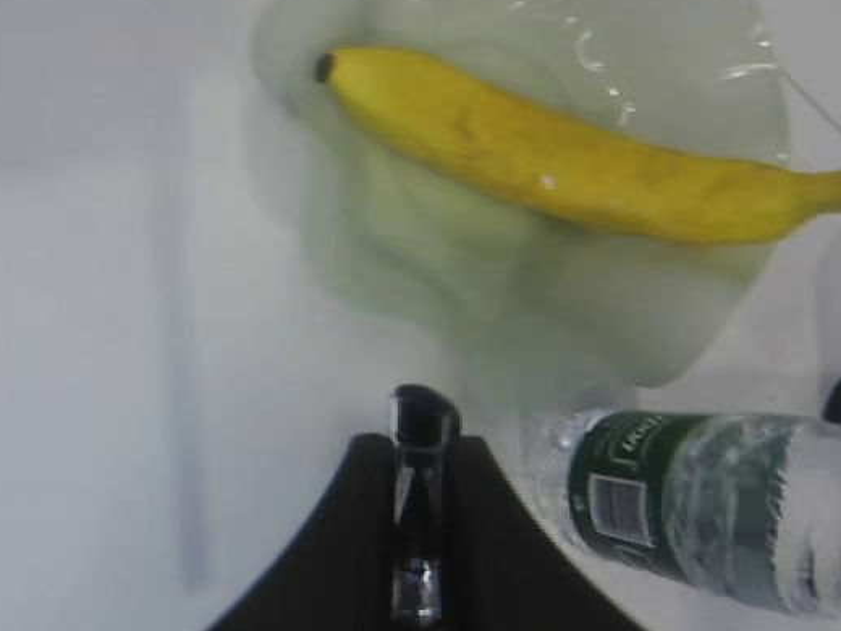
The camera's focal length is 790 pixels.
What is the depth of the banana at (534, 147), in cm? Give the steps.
Real span: about 17.7 cm
Endpoints: (336, 97), (813, 218)
Span in the image = sqrt((813 - 336)^2 + (218 - 97)^2) = 492 px
Depth = focal length * real span / span in the image = 790 * 17.7 / 492 = 28.4 cm
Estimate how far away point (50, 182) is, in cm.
26.9
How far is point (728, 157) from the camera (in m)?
0.329
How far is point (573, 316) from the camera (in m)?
0.322
